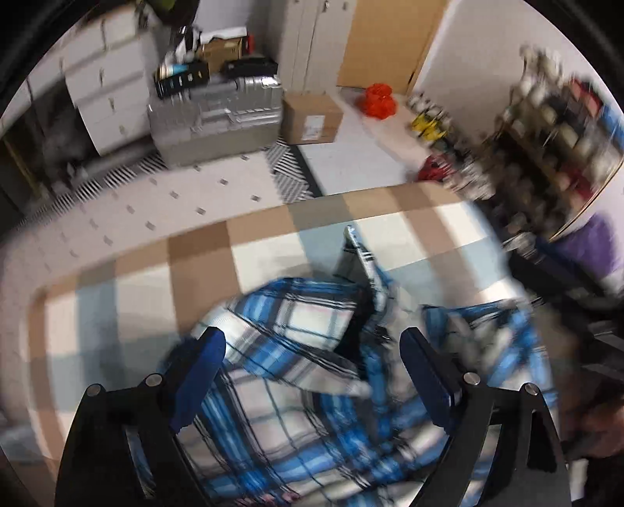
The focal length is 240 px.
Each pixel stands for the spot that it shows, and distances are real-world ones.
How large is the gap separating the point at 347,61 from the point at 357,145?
2.777 ft

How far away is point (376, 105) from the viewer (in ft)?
3.81

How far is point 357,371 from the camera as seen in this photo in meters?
0.20

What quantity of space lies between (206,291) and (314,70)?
1140mm

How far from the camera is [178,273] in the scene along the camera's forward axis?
226mm

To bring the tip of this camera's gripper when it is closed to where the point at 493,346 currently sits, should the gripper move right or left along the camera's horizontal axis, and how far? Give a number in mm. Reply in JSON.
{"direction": "right", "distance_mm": 163}

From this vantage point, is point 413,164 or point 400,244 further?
point 413,164

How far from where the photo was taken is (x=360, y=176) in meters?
0.94

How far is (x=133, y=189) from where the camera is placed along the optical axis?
75.1 centimetres

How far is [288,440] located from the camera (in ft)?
0.55

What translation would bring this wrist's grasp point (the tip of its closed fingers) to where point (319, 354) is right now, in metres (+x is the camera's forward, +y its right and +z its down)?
(0.069, 0.007, 0.041)

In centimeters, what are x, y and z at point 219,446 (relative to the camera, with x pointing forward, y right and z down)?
(15.9, -8.2, 16.0)

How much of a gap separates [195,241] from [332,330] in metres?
0.17

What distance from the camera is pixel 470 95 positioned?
1034 mm

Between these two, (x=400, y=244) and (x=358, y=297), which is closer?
(x=358, y=297)

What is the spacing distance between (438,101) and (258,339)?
201.2 cm

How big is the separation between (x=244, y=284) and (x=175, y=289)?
0.07m

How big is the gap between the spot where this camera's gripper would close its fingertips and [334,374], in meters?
0.09

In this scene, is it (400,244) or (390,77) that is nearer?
(400,244)

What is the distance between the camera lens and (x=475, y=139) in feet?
3.57

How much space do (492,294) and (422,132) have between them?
124.9 centimetres

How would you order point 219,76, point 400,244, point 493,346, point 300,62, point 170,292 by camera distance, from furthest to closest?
point 300,62 > point 219,76 > point 400,244 > point 170,292 > point 493,346

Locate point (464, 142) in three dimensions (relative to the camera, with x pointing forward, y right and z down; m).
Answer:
(1.167, 0.988, -0.801)

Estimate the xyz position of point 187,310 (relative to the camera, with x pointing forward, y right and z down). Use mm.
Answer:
(212, -123, 43)

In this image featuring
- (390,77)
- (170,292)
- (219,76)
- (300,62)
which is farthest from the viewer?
(390,77)

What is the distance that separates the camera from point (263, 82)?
67.5cm

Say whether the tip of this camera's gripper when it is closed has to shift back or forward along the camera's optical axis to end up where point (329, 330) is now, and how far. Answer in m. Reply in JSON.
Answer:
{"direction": "forward", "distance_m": 0.074}
